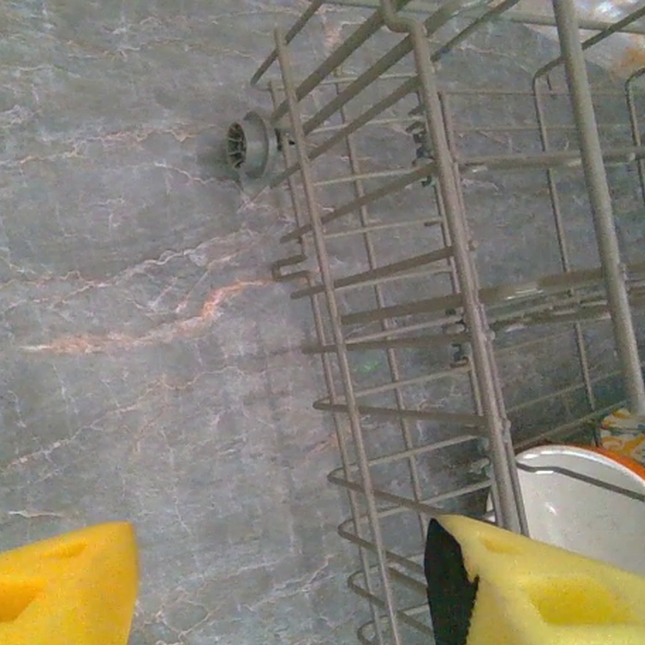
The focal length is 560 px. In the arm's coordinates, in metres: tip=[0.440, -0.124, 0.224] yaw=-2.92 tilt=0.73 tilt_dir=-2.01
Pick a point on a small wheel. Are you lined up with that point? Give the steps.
Small wheel: pixel (249, 135)
Spot straight below the gripper: (83, 452)
Error right in the image ≈ 0.074 m
Error up in the image ≈ 0.163 m
Image right, in the arm's axes = (cos(yaw), sin(yaw)) = (cos(-2.92), sin(-2.92)) = (-0.976, -0.220)
Image up, in the arm's axes = (-sin(yaw), cos(yaw)) = (0.220, -0.976)
Move = error right · image right + error up · image up = 0.074 · (-0.976, -0.220) + 0.163 · (0.220, -0.976) = (-0.036, -0.175) m
Target = tip + move = (0.440, -0.124) + (-0.036, -0.175) = (0.404, -0.299) m
Length of the move = √((-0.036)² + (-0.175)²) = 0.179 m
Lined up (within 0.02 m)? 0.179 ≥ 0.02, so no
